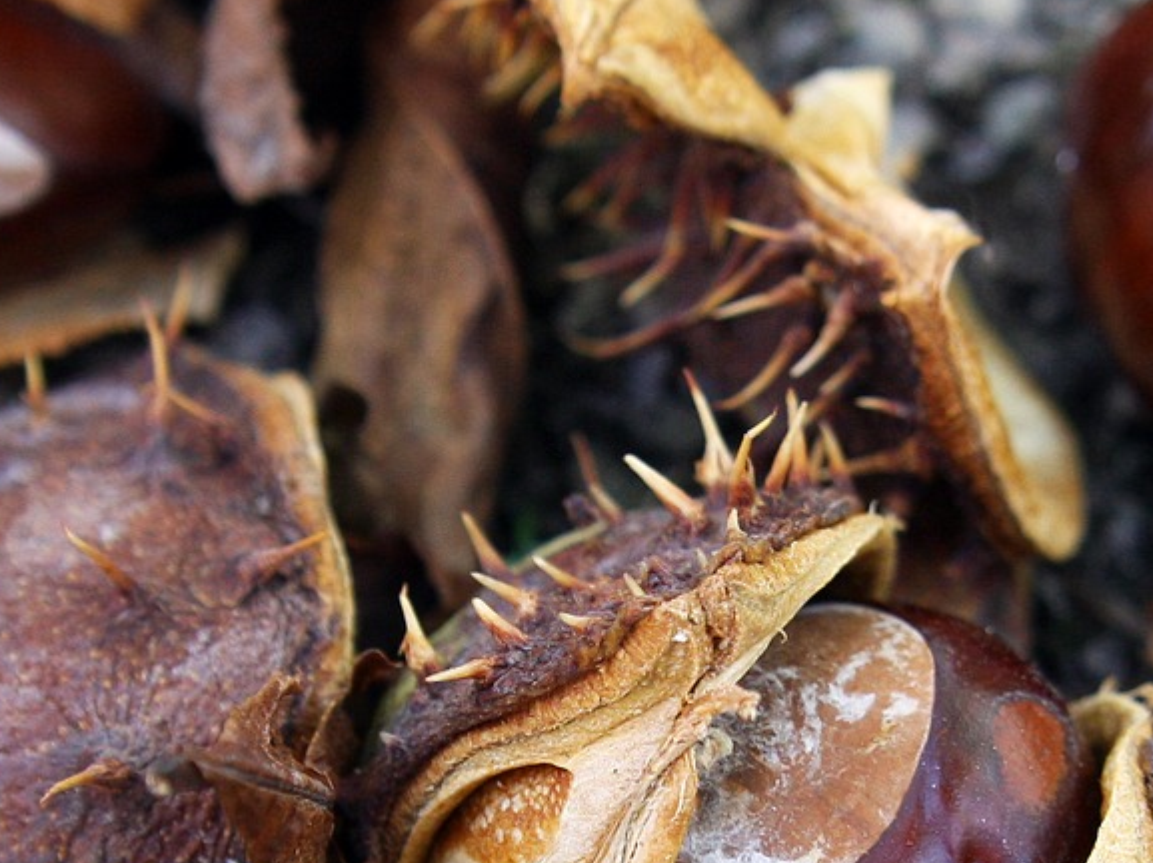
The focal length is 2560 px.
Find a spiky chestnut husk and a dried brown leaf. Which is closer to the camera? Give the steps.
Spiky chestnut husk: at (10, 838), depth ~ 12.6 cm
Dried brown leaf: at (424, 298), depth ~ 15.5 cm
Depths: 12.6 < 15.5
Closer to the camera: spiky chestnut husk
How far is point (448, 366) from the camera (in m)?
0.152
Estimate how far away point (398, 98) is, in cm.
15.9
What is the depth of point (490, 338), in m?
0.153
